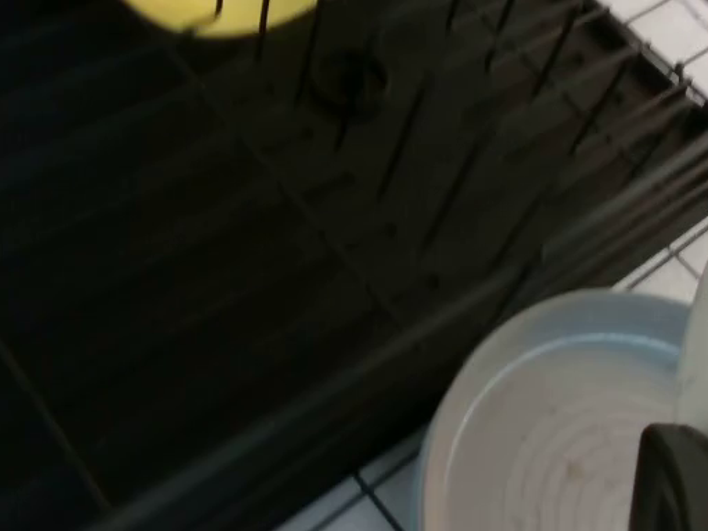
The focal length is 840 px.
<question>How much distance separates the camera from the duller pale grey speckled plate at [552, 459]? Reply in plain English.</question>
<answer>Looks like 12.9 in.</answer>
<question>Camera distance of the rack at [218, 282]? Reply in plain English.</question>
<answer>13.9 in, roughly.</answer>
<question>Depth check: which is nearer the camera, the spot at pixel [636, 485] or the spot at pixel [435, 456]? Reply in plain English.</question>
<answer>The spot at pixel [636, 485], it seems.</answer>
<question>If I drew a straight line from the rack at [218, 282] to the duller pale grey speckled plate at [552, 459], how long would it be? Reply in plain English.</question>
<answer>About 6.0 in.</answer>
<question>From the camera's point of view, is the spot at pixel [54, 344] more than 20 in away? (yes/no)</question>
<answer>No.</answer>
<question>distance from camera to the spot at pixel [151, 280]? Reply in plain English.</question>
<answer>Approximately 13.7 in.</answer>
